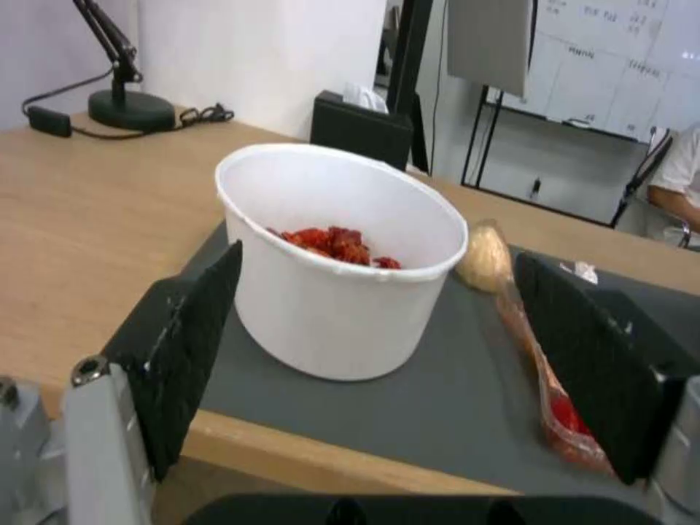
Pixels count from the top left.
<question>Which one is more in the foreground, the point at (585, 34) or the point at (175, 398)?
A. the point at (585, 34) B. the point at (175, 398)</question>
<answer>B</answer>
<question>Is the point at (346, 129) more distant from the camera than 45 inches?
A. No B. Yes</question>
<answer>A</answer>
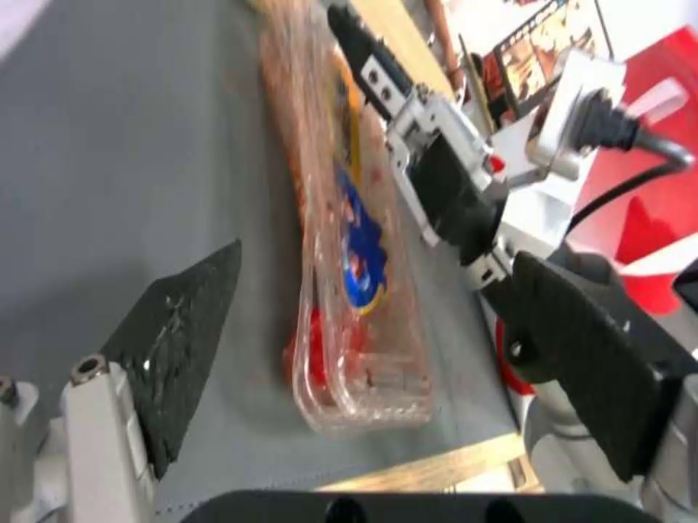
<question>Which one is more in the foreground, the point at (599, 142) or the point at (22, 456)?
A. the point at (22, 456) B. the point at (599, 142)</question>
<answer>A</answer>
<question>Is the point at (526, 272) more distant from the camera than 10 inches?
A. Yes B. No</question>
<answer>B</answer>
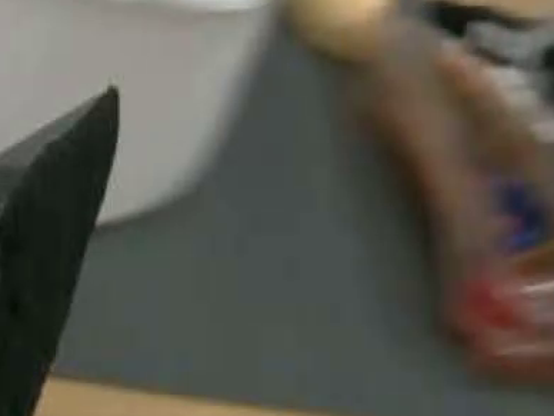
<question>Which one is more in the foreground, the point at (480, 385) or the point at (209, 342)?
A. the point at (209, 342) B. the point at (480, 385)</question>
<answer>A</answer>
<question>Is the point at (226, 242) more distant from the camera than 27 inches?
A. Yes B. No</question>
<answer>B</answer>
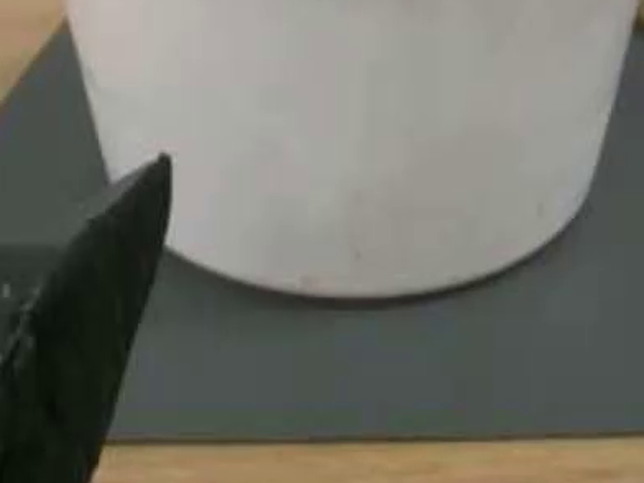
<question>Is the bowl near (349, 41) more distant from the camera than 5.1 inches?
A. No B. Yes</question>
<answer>B</answer>
